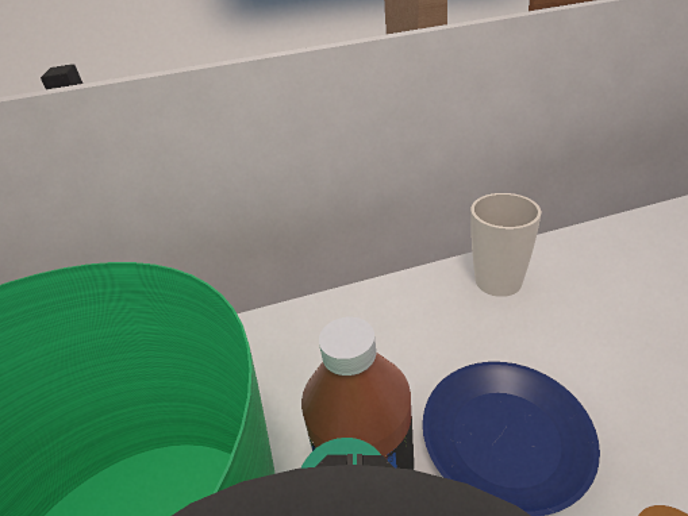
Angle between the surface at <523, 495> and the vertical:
65 degrees
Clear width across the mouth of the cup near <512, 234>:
0.061 m
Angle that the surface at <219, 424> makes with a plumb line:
5 degrees
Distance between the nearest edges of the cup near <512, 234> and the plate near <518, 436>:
0.098 m
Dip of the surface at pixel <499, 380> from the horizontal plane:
26 degrees
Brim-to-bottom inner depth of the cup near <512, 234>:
0.091 m
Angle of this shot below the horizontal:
37 degrees
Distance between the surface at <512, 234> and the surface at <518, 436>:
0.179 m
